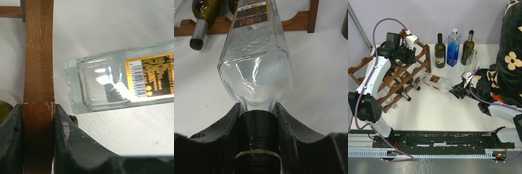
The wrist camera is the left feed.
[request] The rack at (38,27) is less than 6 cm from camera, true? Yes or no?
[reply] no
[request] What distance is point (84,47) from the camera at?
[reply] 37.8 cm
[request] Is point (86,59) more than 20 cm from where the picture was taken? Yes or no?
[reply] yes
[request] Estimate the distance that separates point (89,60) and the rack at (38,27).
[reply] 14.3 cm
